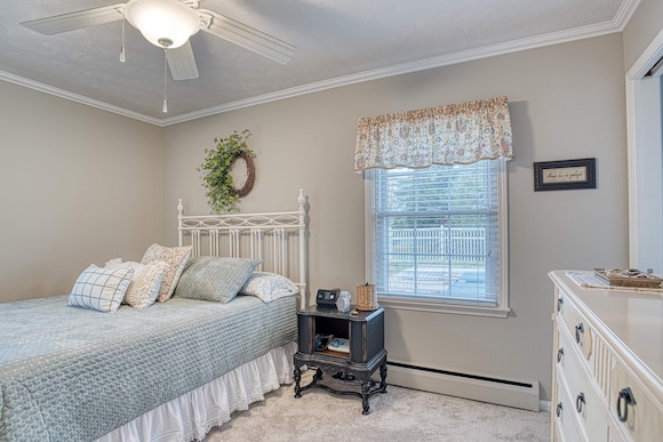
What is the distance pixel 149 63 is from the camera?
2.73 metres

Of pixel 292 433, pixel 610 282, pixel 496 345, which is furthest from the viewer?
pixel 496 345

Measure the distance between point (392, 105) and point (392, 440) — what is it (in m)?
2.32

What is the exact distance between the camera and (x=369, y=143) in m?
2.83

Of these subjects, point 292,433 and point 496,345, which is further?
point 496,345

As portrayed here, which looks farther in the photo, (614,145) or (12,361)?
(614,145)

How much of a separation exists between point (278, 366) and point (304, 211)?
4.18 ft

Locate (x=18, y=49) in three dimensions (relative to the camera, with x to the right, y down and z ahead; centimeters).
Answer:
(-212, -116, 252)

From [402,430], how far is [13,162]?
11.6 ft

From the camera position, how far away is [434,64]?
8.89 feet

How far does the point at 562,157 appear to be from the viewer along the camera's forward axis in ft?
7.66

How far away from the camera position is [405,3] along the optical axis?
2042 mm

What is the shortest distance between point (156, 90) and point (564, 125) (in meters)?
3.22

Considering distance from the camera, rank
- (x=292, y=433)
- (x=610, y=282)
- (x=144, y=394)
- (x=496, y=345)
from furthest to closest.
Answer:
(x=496, y=345), (x=292, y=433), (x=144, y=394), (x=610, y=282)

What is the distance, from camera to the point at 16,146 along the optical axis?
2.97 meters

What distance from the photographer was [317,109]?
319cm

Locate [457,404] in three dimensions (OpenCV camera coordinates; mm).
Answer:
(867, 1262, 2439)

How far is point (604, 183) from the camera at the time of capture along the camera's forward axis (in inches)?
87.8

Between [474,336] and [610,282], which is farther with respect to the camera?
[474,336]

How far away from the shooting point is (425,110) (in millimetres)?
2661

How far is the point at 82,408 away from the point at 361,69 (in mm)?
2736

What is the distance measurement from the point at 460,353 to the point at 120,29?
311cm

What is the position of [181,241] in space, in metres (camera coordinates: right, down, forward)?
(-1.60, 0.22, 3.88)
